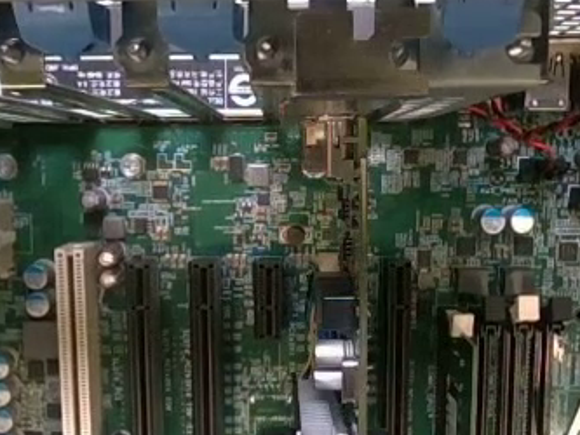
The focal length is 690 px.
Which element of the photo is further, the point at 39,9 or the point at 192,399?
the point at 192,399

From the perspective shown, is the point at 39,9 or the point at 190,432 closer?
the point at 39,9

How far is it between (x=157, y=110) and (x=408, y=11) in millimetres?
99

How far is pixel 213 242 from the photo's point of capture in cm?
22.3

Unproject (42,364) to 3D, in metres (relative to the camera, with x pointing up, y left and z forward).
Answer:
(-0.049, 0.082, 0.224)

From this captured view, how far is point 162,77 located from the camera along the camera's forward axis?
113 mm

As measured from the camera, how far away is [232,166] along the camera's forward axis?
0.722 feet

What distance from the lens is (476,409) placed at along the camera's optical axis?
0.224m

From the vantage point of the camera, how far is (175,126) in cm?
22.0

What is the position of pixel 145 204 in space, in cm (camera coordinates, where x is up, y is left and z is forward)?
(0.4, 4.7, 22.1)

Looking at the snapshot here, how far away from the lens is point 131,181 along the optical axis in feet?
0.725

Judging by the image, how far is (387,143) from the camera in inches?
8.71

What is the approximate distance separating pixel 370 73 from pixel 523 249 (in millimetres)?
133

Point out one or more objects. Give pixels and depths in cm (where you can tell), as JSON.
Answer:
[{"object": "gpu", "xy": [324, 416]}, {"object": "green motherboard", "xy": [242, 218], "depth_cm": 22.2}]

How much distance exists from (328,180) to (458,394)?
3.26 inches

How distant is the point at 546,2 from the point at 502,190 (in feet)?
0.389

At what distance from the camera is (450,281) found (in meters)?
0.225

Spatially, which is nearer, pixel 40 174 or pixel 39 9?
pixel 39 9
